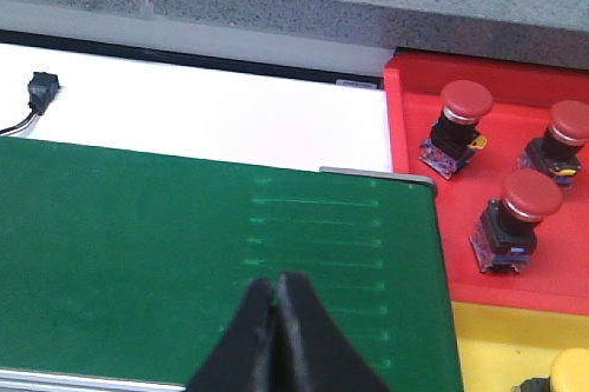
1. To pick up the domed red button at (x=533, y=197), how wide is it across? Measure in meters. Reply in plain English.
The domed red button at (x=533, y=197) is roughly 0.034m across.
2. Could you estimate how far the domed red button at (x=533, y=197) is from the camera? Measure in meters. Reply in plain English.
From where the picture was taken, the domed red button at (x=533, y=197) is about 0.369m away.
